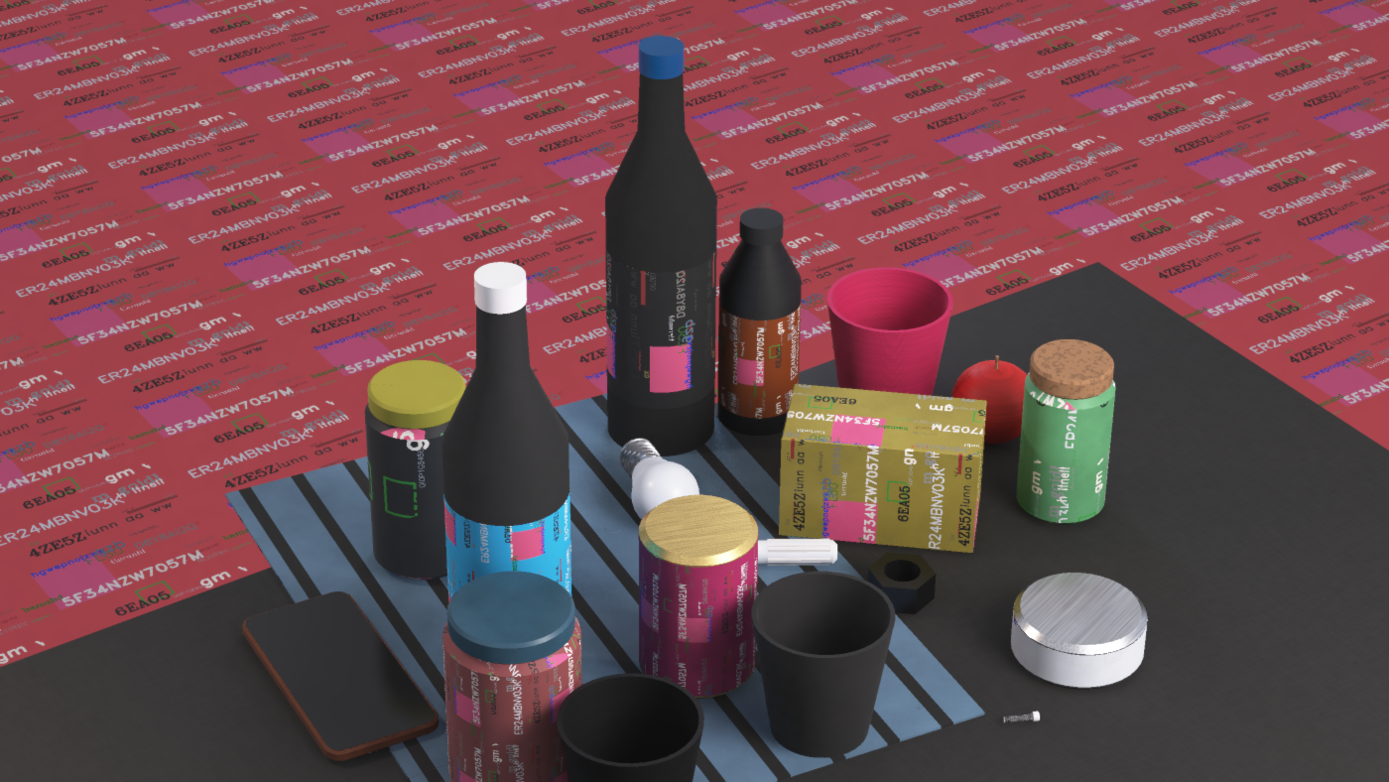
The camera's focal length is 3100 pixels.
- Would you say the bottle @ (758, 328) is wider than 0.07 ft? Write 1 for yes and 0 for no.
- 1
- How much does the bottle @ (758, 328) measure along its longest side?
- Roughly 0.5 ft at its longest.
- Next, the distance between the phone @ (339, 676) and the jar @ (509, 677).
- About 0.6 ft apart.
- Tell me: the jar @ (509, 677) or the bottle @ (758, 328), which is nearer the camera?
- The jar sits closer.
